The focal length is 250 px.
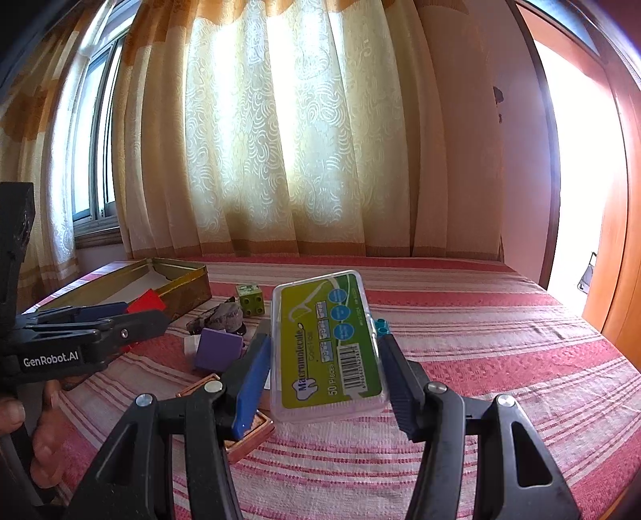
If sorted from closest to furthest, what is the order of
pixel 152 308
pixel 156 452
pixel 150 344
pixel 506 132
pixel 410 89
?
pixel 156 452
pixel 152 308
pixel 150 344
pixel 410 89
pixel 506 132

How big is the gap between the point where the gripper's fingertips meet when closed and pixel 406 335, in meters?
0.163

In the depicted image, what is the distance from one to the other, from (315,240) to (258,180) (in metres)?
0.186

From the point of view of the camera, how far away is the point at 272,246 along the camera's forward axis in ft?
1.837

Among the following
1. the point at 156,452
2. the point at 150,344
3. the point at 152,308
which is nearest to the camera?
the point at 156,452

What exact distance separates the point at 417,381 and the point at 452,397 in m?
0.015

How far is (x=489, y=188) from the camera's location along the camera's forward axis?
447mm

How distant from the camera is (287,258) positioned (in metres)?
0.553

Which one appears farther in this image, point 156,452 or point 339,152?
point 339,152

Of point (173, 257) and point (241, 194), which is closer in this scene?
point (241, 194)

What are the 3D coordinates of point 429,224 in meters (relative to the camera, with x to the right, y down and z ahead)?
(0.233, -0.113, 0.501)

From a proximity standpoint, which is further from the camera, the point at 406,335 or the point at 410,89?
the point at 410,89

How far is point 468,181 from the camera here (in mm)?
450

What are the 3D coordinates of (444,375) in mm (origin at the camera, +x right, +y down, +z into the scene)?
(112, 92, 194)

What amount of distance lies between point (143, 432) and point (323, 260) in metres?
0.496

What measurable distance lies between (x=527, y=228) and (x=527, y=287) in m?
0.289

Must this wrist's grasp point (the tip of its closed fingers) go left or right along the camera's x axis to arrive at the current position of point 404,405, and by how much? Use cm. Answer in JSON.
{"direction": "right", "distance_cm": 2.7}

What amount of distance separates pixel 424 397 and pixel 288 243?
51.2 cm

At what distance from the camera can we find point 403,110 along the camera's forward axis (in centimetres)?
40.8

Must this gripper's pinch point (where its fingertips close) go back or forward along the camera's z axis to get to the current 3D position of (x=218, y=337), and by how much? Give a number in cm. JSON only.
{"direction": "forward", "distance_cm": 6.8}

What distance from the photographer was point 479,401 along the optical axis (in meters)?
0.066

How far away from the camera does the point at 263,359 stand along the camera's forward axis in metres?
0.098

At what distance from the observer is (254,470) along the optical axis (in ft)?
0.377

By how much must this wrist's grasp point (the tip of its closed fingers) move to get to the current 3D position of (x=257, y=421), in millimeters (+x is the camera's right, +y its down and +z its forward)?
(-45, 61, 10)

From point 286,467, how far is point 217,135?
647 millimetres

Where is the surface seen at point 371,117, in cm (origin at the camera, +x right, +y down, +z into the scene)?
(10.2, -34.0, 44.3)

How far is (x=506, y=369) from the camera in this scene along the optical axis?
0.185m
